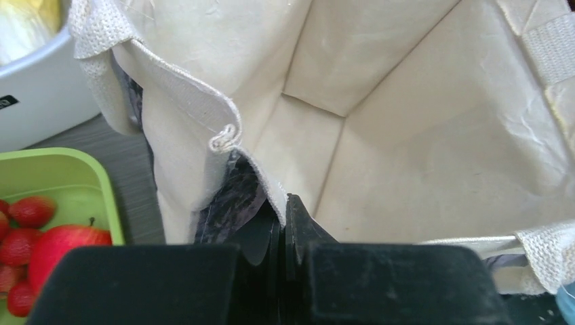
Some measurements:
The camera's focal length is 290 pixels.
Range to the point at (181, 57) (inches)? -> Maybe 8.4 in.
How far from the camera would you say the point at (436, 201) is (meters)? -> It's roughly 0.268 m from the lens.
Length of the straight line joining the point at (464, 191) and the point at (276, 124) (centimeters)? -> Straight line: 26.6 cm.
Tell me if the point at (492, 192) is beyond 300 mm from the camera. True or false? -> false
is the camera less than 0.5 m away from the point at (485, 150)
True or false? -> true
